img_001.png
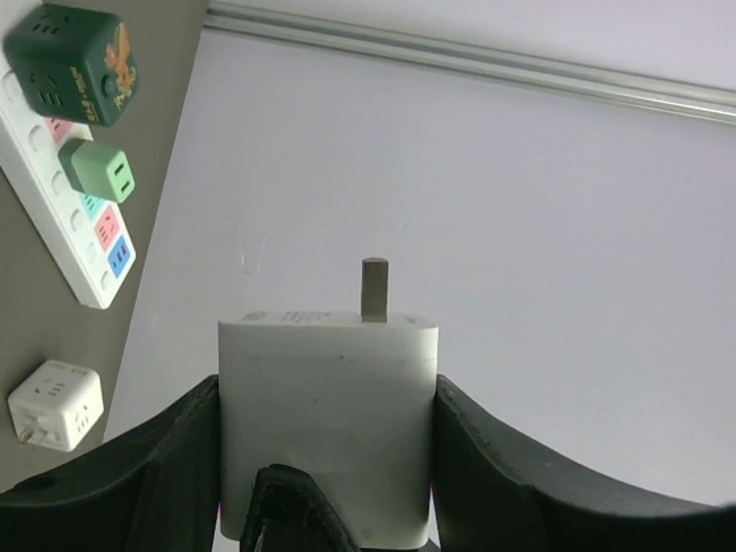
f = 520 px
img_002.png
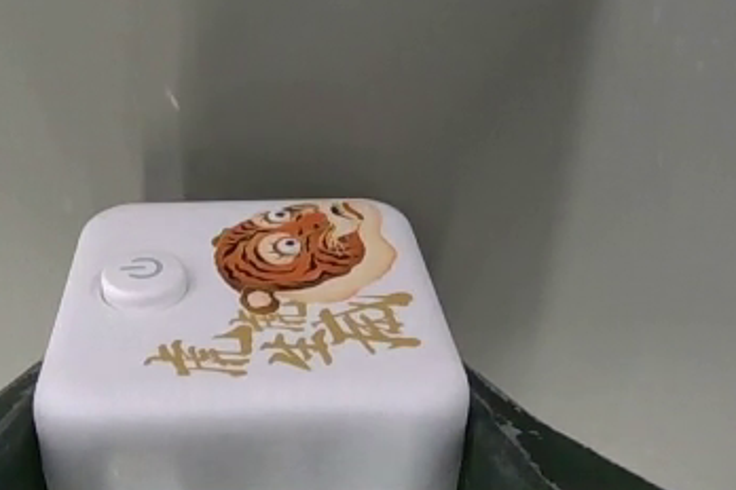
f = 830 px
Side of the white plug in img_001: left.
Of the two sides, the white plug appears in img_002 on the left.
